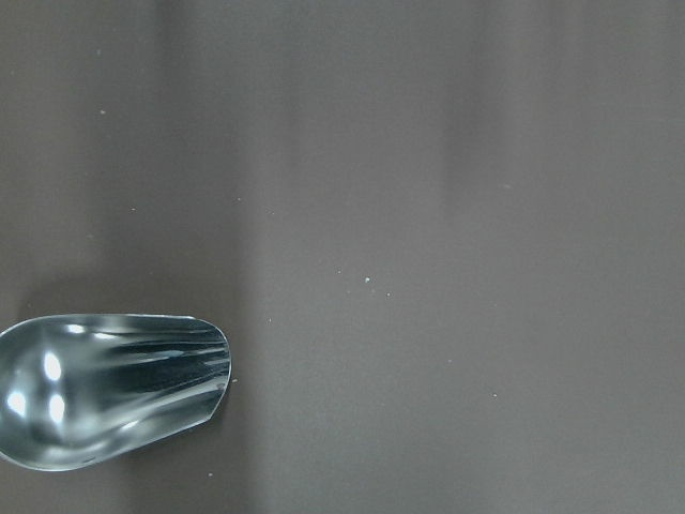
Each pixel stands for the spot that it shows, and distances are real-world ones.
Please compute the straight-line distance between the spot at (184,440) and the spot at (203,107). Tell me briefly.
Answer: 0.227 m
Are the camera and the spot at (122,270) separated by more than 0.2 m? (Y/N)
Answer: Y
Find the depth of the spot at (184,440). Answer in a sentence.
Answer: That's 0.346 m.
